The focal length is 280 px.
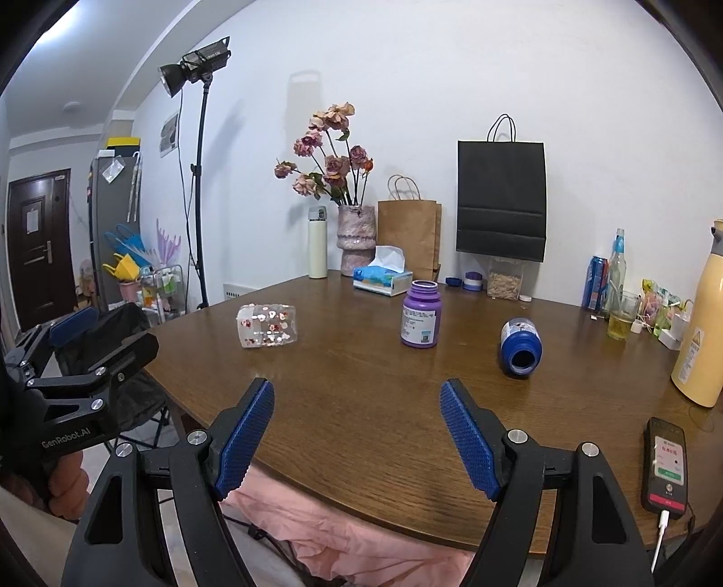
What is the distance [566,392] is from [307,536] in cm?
37.2

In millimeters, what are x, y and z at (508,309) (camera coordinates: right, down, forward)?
(382, 8, 629)

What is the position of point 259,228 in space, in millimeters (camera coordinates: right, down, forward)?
(-465, -368, 1220)

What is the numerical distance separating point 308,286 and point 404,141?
0.58 meters

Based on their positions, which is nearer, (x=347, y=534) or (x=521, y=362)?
(x=347, y=534)

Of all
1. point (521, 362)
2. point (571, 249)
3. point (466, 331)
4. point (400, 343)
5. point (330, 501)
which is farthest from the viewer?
point (571, 249)

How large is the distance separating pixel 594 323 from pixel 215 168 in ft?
5.93

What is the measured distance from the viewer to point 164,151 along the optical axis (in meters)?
1.53

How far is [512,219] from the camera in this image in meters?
0.61

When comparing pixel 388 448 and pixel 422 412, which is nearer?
pixel 388 448

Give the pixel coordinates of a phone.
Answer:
[665,468]

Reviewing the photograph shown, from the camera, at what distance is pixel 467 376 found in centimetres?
34.7

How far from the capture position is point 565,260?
66.6 centimetres

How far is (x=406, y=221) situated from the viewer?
2.730 feet

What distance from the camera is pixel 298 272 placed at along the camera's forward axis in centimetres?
117.3

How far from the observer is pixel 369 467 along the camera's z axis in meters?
0.21

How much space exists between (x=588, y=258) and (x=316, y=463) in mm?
894

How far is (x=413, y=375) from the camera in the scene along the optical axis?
35.5 centimetres
